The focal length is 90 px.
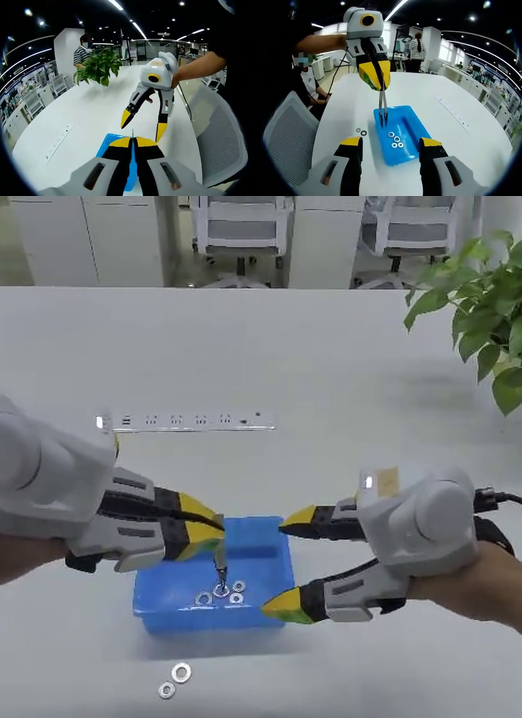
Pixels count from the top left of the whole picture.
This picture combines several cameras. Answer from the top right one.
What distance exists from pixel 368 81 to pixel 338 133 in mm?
206

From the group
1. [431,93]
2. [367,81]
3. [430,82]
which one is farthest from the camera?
[430,82]

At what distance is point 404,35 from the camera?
1462 mm

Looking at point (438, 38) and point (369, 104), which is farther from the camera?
point (438, 38)

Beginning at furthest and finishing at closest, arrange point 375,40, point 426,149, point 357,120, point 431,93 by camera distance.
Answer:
point 431,93 > point 357,120 > point 375,40 > point 426,149

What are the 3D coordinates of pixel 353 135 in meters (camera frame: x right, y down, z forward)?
(-0.115, 0.108, 0.221)

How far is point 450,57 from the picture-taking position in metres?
4.171

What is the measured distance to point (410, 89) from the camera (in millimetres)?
515

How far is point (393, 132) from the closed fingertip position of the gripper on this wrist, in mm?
125

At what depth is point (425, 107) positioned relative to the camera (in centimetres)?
37.9

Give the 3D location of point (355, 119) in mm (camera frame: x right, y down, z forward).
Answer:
(-128, 68, 276)

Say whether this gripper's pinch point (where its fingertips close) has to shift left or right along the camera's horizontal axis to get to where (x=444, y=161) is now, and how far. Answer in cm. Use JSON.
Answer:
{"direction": "right", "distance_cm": 4.1}

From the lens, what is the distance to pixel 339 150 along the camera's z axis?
6.3cm

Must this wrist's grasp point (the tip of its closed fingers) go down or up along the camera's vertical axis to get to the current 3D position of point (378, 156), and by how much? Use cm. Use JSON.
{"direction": "down", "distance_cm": 8.3}

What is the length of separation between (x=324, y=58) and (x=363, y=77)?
398.6 cm

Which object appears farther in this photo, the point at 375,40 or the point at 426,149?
the point at 375,40

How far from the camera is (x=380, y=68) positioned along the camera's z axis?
0.125 metres

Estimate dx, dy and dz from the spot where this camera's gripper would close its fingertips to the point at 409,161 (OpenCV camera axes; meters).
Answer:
(0.040, 0.095, 0.052)

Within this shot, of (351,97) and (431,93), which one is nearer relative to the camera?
(351,97)

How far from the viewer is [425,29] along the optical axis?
115.99 inches

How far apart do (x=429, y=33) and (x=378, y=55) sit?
4423mm

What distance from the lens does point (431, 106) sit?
38.9cm

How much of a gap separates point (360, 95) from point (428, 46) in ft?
13.633

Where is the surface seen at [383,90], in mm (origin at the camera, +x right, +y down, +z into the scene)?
(-12, -13, 121)

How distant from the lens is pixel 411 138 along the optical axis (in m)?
0.236

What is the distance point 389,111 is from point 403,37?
73.39 inches

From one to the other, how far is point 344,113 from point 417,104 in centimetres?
31.6
